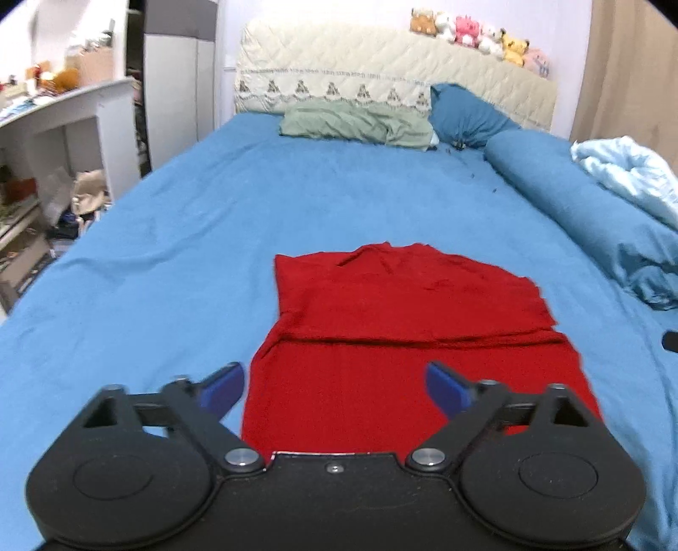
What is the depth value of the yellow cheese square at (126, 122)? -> yellow cheese square not visible
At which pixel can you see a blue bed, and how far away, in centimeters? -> (170, 263), 43.6 centimeters
